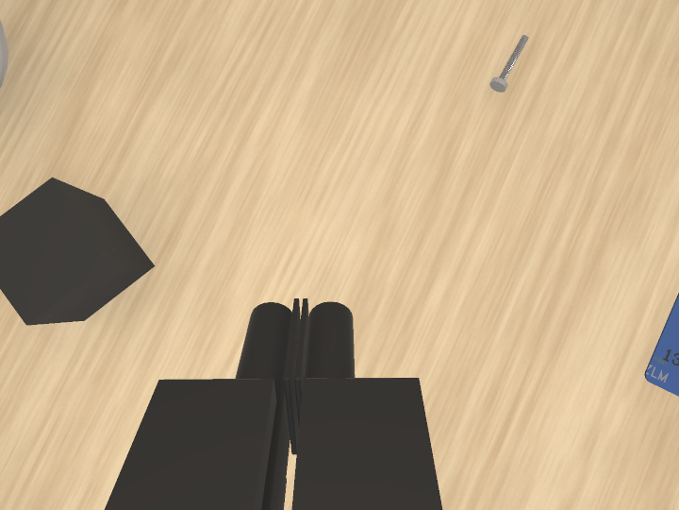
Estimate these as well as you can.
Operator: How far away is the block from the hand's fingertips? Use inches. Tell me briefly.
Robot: About 3.9 in straight-line.
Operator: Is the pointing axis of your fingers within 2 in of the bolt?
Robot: no
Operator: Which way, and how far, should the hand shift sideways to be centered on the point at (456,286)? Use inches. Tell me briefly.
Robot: Roughly 2.2 in right.
